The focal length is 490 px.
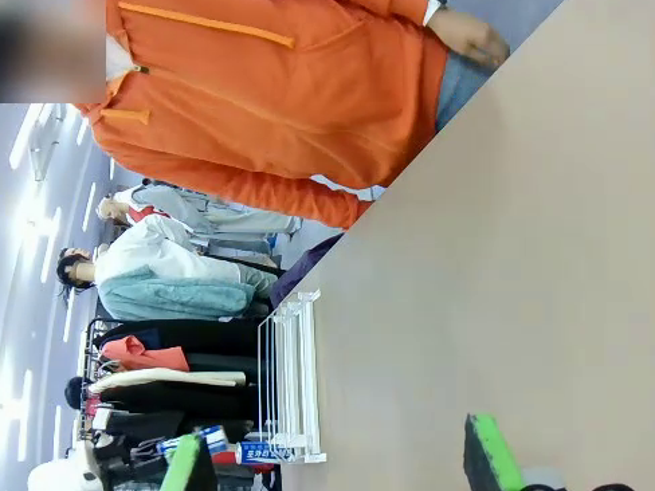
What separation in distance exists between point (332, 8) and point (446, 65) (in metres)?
0.22

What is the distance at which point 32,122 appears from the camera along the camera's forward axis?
12.426 ft

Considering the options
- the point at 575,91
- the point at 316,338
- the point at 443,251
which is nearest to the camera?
the point at 575,91

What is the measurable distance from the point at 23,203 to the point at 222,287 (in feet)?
9.45

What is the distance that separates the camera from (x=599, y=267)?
0.43 meters

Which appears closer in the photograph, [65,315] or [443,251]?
[443,251]

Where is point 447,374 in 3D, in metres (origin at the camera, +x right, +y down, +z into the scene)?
(0.167, 0.180, 0.645)

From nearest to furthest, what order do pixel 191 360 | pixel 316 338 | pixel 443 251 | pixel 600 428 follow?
pixel 600 428
pixel 443 251
pixel 316 338
pixel 191 360

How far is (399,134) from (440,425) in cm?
47.4

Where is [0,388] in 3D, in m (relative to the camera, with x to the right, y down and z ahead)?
(-2.720, 1.137, 3.258)

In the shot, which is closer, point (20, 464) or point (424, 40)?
point (424, 40)

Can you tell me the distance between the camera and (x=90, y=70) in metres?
0.63

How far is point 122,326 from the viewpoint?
76.13 inches

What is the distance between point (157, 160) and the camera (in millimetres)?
813

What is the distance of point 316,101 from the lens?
28.95 inches

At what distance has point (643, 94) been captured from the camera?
1.285 ft

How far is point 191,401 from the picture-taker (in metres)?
1.71

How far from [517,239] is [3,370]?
13.689 feet

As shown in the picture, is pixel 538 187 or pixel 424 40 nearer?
pixel 538 187

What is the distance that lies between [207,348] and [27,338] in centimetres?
288.1

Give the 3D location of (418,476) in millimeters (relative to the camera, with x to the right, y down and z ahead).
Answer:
(134, 347, 663)

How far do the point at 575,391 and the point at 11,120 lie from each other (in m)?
4.35

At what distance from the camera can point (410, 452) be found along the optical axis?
0.70 m
